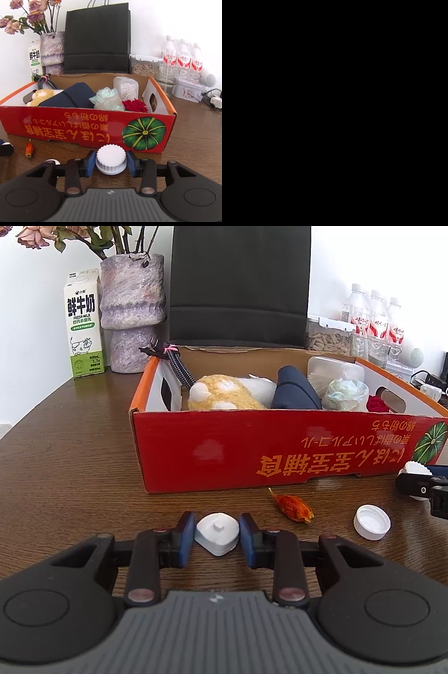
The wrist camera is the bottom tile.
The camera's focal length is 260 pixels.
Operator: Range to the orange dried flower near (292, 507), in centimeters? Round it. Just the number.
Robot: 18
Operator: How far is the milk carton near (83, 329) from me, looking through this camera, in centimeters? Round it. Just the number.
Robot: 42
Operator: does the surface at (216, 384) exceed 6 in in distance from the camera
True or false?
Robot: True
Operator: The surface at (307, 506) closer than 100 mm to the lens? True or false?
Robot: False
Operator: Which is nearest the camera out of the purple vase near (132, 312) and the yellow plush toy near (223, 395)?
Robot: yellow plush toy
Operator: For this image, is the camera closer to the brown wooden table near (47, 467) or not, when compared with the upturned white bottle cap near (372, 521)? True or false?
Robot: False
